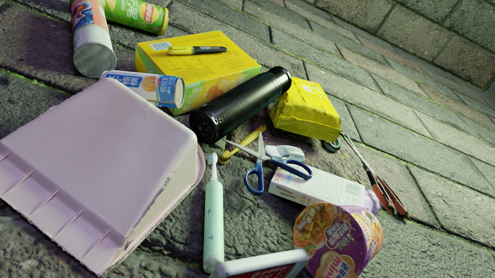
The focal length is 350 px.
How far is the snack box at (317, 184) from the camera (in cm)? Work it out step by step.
Opposite edges: (273, 175), (363, 205)
True size across the view ≈ 16.6 cm
Size in pixels = √((363 − 273)² + (205 − 175)²) = 95 px
Depth = focal length × true size / size in pixels = 350 × 16.6 / 95 = 61.2 cm
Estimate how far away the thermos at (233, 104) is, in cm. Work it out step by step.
Opposite edges: (195, 133), (288, 72)
True size across the view ≈ 22.0 cm
Size in pixels = √((288 − 195)² + (133 − 72)²) = 111 px
Depth = focal length × true size / size in pixels = 350 × 22.0 / 111 = 69.4 cm
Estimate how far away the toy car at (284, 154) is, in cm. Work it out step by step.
Opposite edges: (264, 148), (304, 155)
True size across the view ≈ 8.0 cm
Size in pixels = √((304 − 264)² + (155 − 148)²) = 41 px
Depth = focal length × true size / size in pixels = 350 × 8.0 / 41 = 68.3 cm
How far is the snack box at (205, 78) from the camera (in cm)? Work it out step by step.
Opposite edges: (171, 112), (258, 62)
True size across the view ≈ 20.6 cm
Size in pixels = √((258 − 171)² + (112 − 62)²) = 100 px
Depth = focal length × true size / size in pixels = 350 × 20.6 / 100 = 72.1 cm
